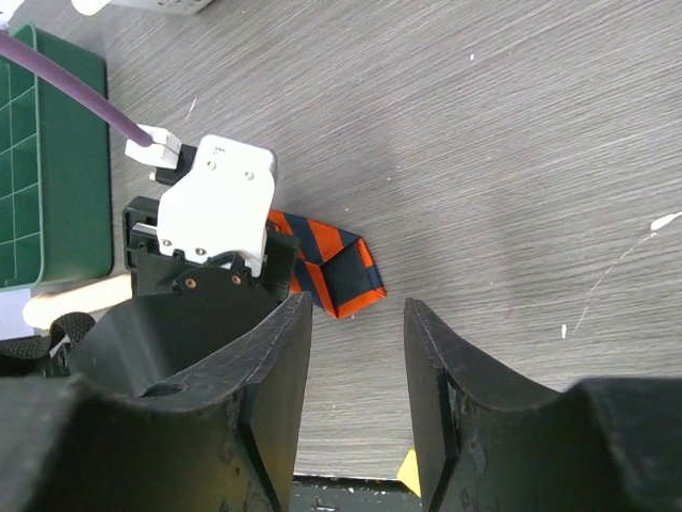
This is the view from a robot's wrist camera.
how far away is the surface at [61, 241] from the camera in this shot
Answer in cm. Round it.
around 53 cm
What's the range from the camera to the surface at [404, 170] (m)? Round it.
around 0.35 m
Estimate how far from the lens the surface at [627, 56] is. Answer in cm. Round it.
around 26 cm
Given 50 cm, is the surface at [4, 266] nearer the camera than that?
no
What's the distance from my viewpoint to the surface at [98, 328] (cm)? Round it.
around 17 cm
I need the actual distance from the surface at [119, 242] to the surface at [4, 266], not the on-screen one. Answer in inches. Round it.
around 8 in
